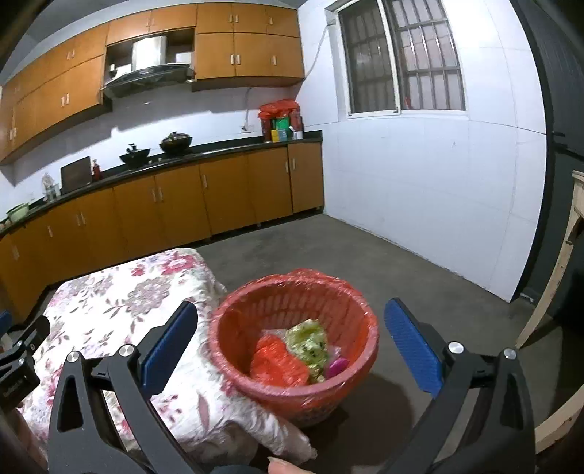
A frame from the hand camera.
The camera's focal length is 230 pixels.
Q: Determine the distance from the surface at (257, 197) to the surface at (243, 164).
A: 32 centimetres.
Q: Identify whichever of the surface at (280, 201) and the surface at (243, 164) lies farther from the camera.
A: The surface at (280, 201).
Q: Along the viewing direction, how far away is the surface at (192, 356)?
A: 28 centimetres.
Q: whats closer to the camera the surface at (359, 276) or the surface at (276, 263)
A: The surface at (359, 276).
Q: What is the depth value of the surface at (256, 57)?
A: 162 centimetres.
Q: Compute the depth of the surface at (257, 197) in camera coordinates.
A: 194 centimetres.
